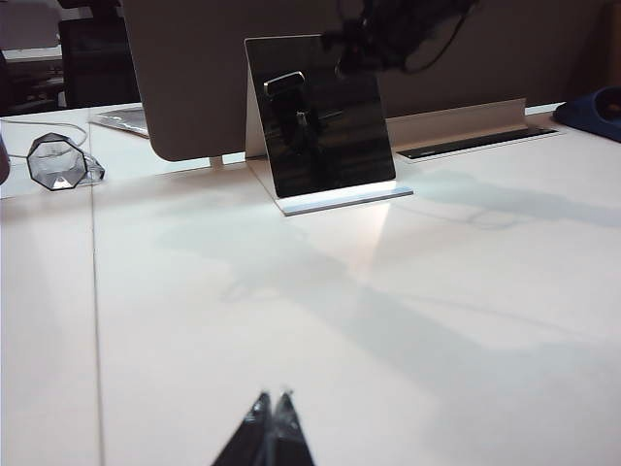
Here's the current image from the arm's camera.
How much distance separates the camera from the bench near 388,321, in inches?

14.4 inches

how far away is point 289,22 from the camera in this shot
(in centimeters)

66.7 centimeters

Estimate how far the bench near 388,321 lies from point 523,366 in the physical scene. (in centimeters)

10.4 centimeters

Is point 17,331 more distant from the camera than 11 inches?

yes

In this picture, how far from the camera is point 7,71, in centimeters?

214.8 centimeters

